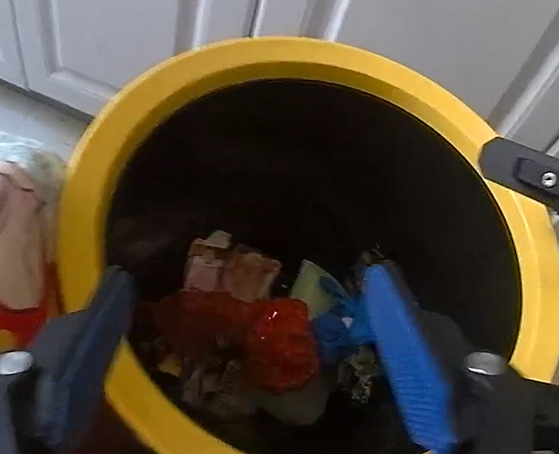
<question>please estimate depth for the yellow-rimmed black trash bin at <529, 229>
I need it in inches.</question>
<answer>9.6 in.</answer>
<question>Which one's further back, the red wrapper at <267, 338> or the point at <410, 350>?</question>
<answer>The red wrapper at <267, 338>.</answer>
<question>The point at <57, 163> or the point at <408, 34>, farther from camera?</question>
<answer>The point at <408, 34>.</answer>
